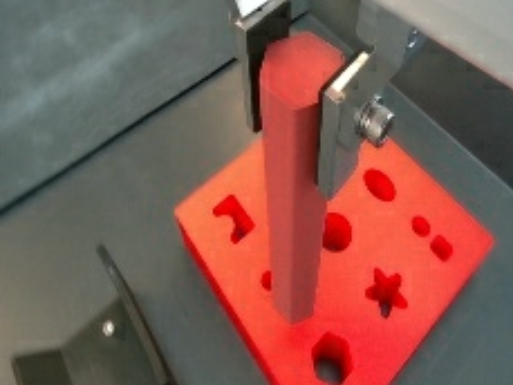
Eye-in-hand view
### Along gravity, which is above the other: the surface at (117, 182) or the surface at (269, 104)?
surface at (269, 104)

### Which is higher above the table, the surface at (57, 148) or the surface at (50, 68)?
surface at (50, 68)

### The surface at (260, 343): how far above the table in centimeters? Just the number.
5

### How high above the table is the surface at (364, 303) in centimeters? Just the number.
5

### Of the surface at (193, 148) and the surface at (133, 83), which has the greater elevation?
surface at (133, 83)

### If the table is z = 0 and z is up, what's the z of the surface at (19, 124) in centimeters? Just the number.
5

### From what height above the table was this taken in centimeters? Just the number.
34

